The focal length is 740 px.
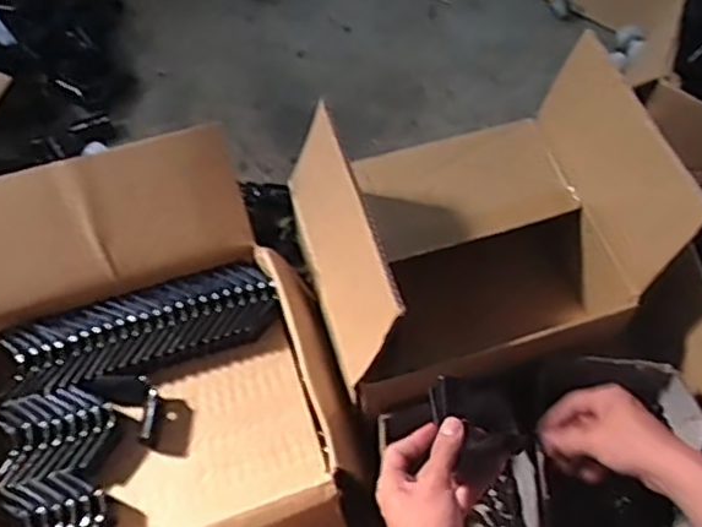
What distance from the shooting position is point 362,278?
65.6cm

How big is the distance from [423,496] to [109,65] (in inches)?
32.92

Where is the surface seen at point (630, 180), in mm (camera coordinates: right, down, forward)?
(291, -86, 759)

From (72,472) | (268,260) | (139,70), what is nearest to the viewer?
(72,472)

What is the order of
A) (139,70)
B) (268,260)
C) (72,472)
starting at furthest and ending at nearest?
(139,70) > (268,260) > (72,472)

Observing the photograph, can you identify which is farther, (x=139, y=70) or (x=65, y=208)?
(x=139, y=70)

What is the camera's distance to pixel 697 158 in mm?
973

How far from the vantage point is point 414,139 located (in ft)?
3.539

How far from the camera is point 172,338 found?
78.6cm

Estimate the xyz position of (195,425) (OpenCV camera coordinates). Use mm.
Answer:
(-158, 165, 769)

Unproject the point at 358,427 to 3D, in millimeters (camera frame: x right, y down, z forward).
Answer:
(8, 166, 755)

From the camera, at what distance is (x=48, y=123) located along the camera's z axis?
3.563ft

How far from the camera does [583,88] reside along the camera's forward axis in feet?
2.456

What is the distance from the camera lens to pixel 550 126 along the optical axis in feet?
2.645

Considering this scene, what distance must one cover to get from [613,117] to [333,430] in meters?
0.419

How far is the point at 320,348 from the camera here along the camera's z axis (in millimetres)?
782

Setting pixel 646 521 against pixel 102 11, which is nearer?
pixel 646 521

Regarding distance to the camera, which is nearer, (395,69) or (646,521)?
(646,521)

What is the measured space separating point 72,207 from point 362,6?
2.037 ft

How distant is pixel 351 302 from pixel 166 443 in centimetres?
24.6

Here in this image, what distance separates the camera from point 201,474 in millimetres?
740

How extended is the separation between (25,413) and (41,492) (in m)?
0.081

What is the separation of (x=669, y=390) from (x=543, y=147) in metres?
0.298
